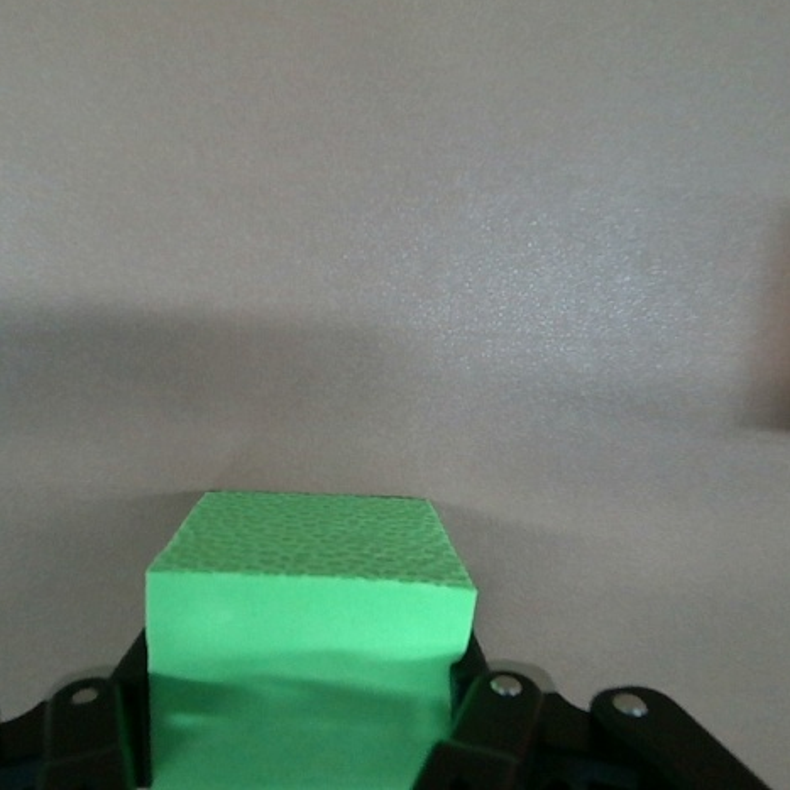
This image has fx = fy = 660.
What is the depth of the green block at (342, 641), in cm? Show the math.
Actual size ≈ 5.9 cm
Opposite edges: (148, 641), (467, 641)
Size in pixels = 467 - 148 = 319 px
Distance from the camera = focal length * actual size / size in pixels = 660 * 5.9 / 319 = 12.2 cm
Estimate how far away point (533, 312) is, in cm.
17.3
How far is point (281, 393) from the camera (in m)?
0.171
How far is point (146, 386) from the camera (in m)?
0.169
